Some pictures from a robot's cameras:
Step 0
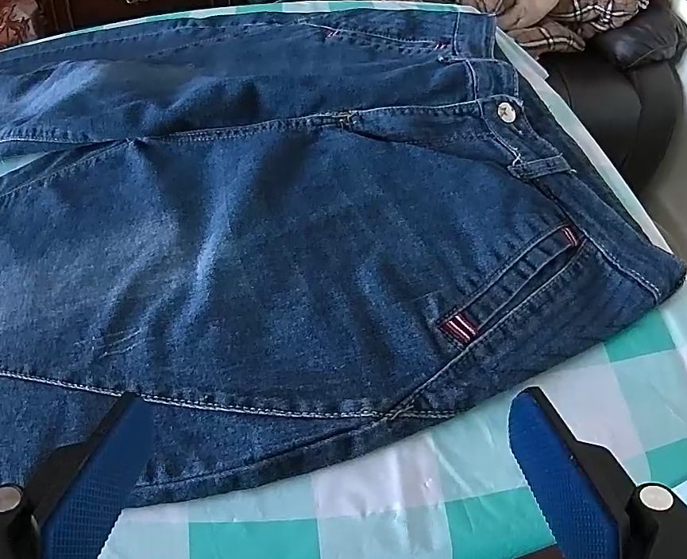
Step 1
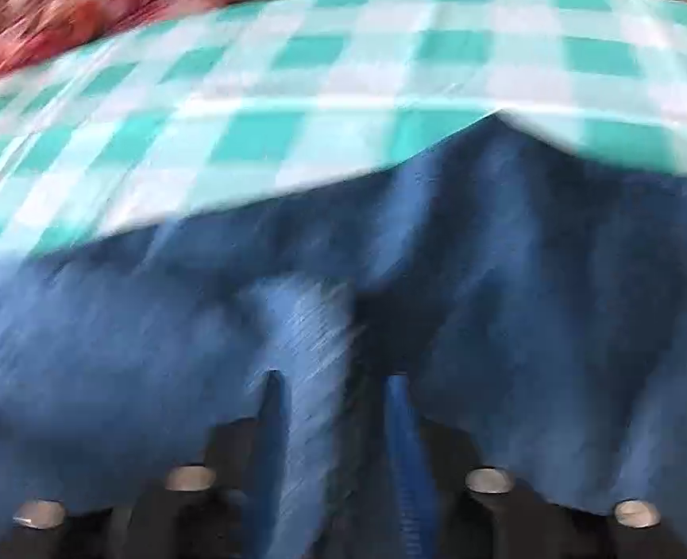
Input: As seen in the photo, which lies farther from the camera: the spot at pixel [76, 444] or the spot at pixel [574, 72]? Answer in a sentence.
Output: Of the pair the spot at pixel [76, 444] and the spot at pixel [574, 72], the one farther out is the spot at pixel [574, 72].
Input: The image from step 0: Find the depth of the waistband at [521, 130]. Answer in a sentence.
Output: The waistband at [521, 130] has a depth from the camera of 34.7cm.
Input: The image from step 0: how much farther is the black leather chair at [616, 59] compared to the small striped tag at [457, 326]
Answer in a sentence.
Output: Seen from the camera, the black leather chair at [616, 59] lies further off than the small striped tag at [457, 326] by about 55.9cm.
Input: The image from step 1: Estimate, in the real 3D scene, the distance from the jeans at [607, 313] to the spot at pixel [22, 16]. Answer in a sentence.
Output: The Euclidean distance from the jeans at [607, 313] to the spot at pixel [22, 16] measures 129.7cm.
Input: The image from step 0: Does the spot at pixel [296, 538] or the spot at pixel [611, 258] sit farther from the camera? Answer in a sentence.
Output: Seen from the camera, of the spot at pixel [296, 538] and the spot at pixel [611, 258] the further one is the spot at pixel [611, 258].
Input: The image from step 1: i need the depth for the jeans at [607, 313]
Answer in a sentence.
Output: Looking through the camera, the jeans at [607, 313] are about 16.9cm away.
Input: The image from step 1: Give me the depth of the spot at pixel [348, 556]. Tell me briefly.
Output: The depth of the spot at pixel [348, 556] is 14.6cm.
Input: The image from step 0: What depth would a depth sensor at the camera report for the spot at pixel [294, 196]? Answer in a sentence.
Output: Along the camera's viewing axis, the spot at pixel [294, 196] is 28.4cm out.
